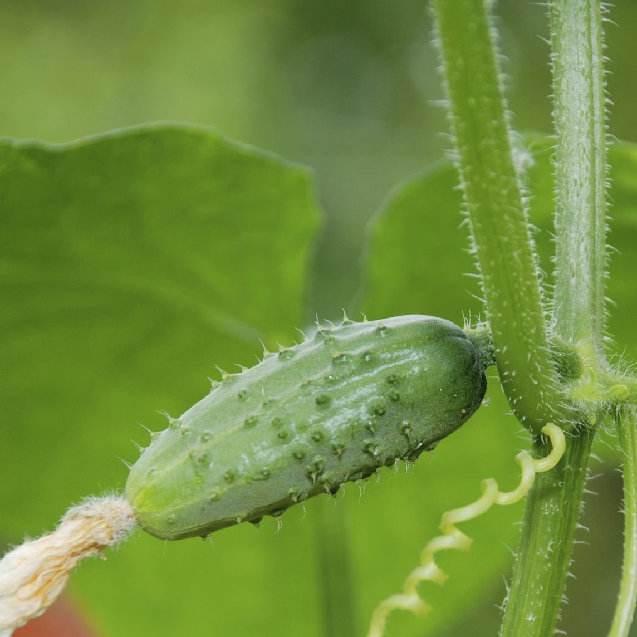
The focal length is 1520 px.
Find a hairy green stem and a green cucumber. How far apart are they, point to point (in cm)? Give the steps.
Hairy green stem: pixel (532, 609), depth ≈ 17.6 cm
Green cucumber: pixel (306, 425), depth ≈ 17.3 cm
Difference across the image ≈ 3.3 cm
Depth difference = 17.6 - 17.3 = 0.3 cm
Distance = √(difference across the image² + depth difference²) = √(3.3² + 0.3²) = 3.3 cm
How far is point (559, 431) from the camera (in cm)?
17.2
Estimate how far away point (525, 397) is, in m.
0.173
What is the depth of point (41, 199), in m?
0.240
